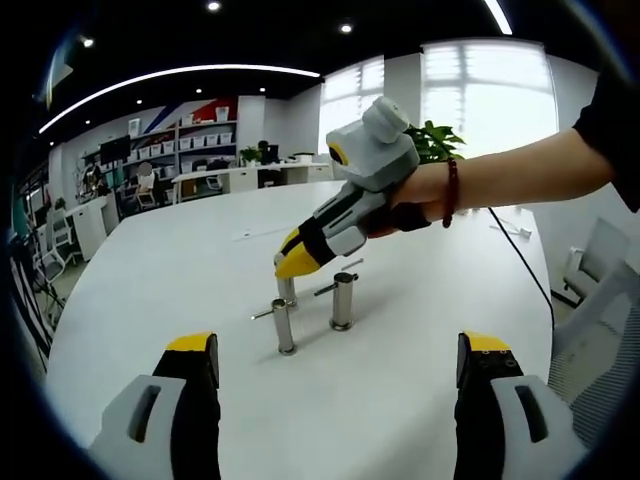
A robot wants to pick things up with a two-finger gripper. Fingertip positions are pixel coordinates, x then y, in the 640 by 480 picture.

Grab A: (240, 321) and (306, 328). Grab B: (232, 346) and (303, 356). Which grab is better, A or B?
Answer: A

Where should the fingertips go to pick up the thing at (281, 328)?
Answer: [[240, 324], [305, 328]]

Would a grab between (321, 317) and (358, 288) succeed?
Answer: Yes

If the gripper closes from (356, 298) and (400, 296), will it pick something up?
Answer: No

